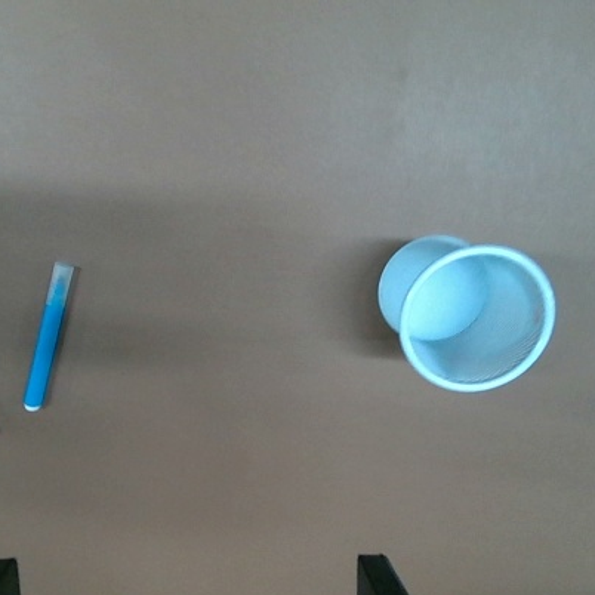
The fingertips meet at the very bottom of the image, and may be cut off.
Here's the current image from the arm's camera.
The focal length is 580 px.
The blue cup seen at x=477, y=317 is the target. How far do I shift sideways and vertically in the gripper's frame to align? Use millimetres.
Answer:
Shift 198 millimetres right and 59 millimetres up.
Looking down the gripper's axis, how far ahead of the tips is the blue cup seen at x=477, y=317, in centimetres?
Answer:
Estimated 26.5 centimetres.
